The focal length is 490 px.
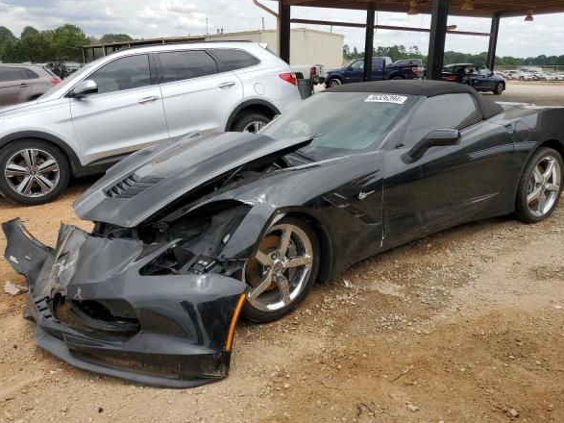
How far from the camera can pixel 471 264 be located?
390cm

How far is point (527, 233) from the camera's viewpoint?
4.52 m

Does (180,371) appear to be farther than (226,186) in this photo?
No

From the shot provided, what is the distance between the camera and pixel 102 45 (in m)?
28.7

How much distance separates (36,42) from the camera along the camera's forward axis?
58784 mm

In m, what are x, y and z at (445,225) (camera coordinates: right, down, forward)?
(1.32, 0.11, 3.97)

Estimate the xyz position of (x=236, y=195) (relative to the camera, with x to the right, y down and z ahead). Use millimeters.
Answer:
(-261, -91, 2867)

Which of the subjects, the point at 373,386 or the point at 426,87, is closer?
the point at 373,386

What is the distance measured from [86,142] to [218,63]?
2.10 meters

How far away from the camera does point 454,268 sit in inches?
151

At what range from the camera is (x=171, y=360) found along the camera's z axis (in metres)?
2.36

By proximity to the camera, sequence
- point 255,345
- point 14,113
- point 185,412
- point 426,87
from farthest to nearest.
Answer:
1. point 14,113
2. point 426,87
3. point 255,345
4. point 185,412

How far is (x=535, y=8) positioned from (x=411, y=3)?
5875 millimetres

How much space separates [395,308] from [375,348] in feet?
1.68

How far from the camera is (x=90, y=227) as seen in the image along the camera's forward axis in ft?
15.9

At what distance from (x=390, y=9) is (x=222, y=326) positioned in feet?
61.9

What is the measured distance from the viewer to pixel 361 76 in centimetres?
2500

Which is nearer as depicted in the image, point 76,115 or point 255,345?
point 255,345

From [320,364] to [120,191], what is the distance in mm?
1652

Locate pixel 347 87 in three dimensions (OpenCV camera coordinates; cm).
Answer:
(59, -112, 447)

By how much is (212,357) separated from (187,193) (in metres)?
0.97

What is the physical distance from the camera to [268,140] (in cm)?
342

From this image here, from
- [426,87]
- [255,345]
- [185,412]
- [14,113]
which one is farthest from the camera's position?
[14,113]
